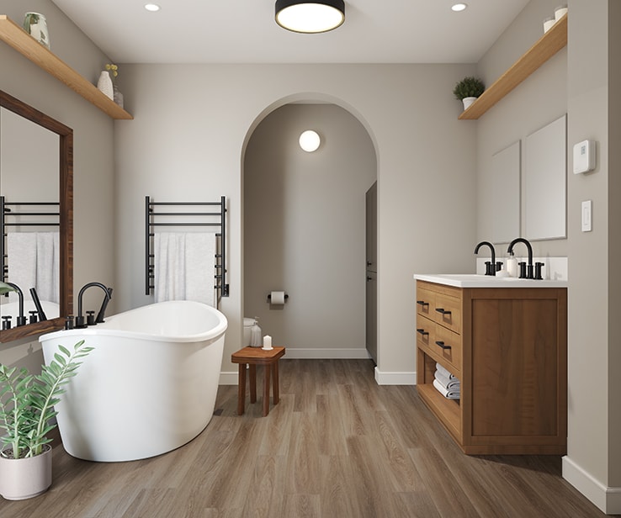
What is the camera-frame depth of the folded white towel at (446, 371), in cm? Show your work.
Edges: (435, 364), (457, 379)
Physical span parallel to the image plane ≈ 17.5 cm
Span in pixels = sqrt((457 - 435)^2 + (379 - 364)^2) = 27 px
Focal length ≈ 530 px
Depth = focal length * physical span / span in pixels = 530 * 17.5 / 27 = 343.5 cm
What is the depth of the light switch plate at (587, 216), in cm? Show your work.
Edges: (587, 200), (586, 232)
Physical span parallel to the image plane ≈ 13.7 cm
Span in pixels = sqrt((587 - 586)^2 + (232 - 200)^2) = 32 px
Depth = focal length * physical span / span in pixels = 530 * 13.7 / 32 = 226.9 cm
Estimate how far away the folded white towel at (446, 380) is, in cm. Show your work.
Edges: (434, 377), (459, 384)
Physical span parallel to the image plane ≈ 17.0 cm
Span in pixels = sqrt((459 - 434)^2 + (384 - 377)^2) = 26 px
Depth = focal length * physical span / span in pixels = 530 * 17.0 / 26 = 346.5 cm
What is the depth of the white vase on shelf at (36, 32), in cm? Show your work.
Edges: (40, 13), (44, 47)
Physical span parallel to the image plane ≈ 18.4 cm
Span in pixels = sqrt((44 - 40)^2 + (47 - 13)^2) = 34 px
Depth = focal length * physical span / span in pixels = 530 * 18.4 / 34 = 286.8 cm
